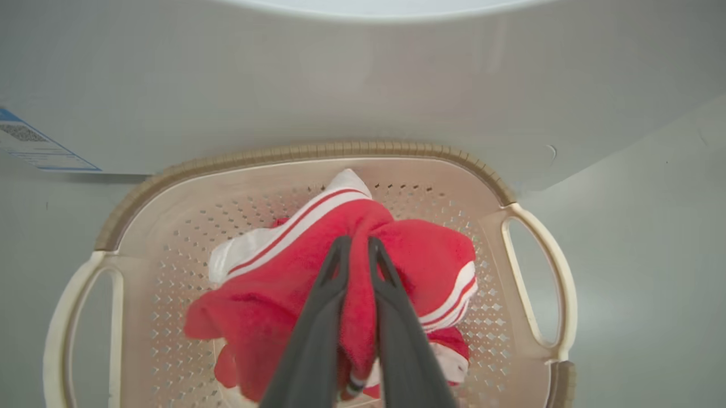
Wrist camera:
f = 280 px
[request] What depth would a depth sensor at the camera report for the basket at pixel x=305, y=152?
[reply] Approximately 20.0cm.
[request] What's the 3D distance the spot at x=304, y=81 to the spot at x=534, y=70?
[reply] Approximately 14.1cm.
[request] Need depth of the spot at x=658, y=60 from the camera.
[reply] Approximately 16.1cm.
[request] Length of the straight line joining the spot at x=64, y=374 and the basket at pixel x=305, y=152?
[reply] Approximately 17.6cm.
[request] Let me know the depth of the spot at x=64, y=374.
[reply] Approximately 12.7cm.
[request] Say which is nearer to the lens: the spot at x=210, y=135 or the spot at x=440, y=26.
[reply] The spot at x=440, y=26.
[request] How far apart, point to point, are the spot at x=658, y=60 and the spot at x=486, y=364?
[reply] Approximately 23.6cm.
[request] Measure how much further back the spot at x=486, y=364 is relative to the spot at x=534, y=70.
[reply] Approximately 4.5cm.
